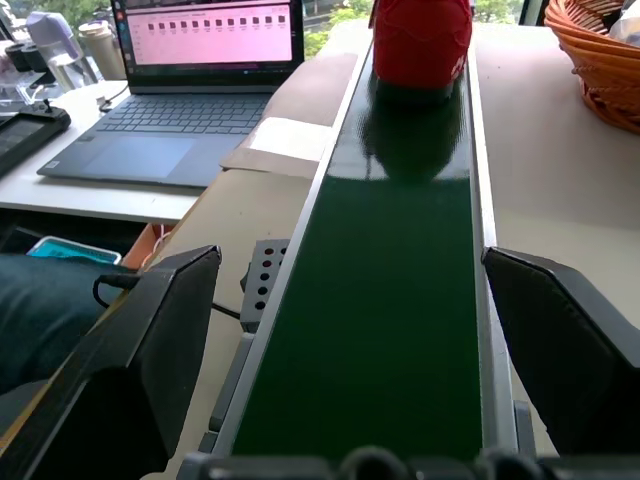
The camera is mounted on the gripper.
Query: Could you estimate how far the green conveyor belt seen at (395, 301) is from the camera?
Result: It's roughly 13.4cm from the lens.
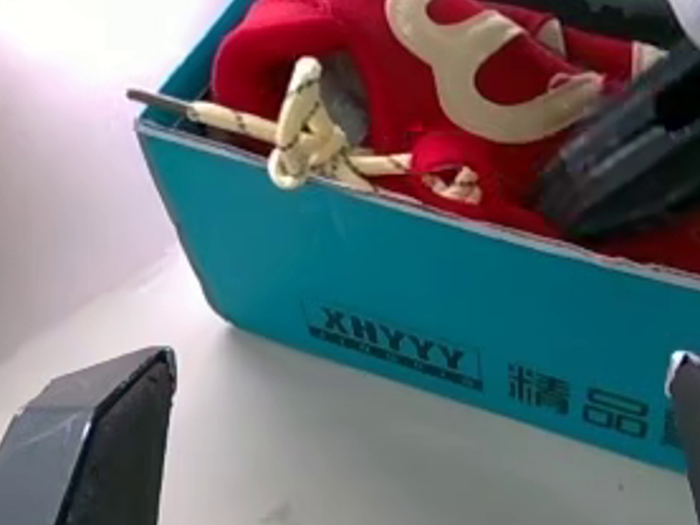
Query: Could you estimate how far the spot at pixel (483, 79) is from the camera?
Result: It's roughly 24.4cm from the lens.
